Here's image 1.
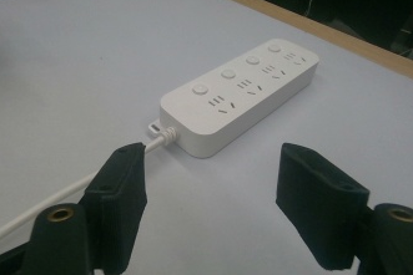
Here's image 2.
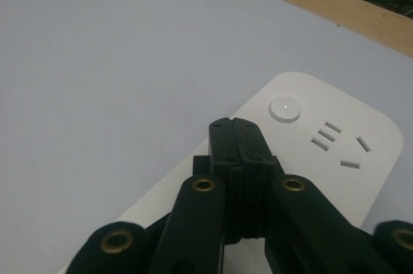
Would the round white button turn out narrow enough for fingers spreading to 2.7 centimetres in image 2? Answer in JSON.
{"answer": true}
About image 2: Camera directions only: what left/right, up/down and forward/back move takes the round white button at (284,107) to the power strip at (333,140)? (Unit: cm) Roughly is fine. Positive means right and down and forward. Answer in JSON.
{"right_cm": 2, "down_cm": 2, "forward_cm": -1}
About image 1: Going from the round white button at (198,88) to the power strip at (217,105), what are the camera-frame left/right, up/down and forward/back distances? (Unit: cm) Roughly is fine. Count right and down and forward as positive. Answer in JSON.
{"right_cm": 2, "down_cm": 2, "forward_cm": -1}
